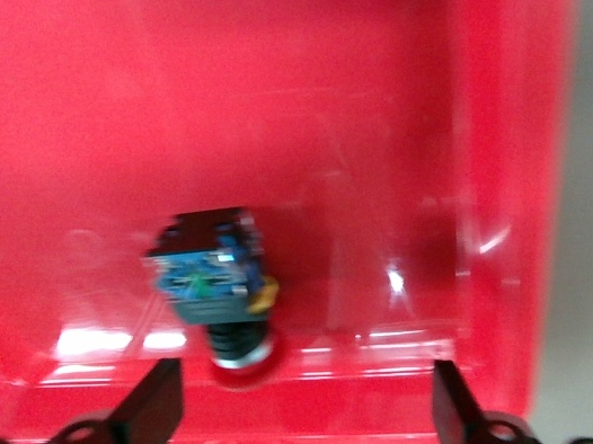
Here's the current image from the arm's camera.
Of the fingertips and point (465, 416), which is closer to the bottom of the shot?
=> Point (465, 416)
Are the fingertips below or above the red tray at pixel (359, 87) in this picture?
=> Below
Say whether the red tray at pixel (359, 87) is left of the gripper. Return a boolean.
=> False
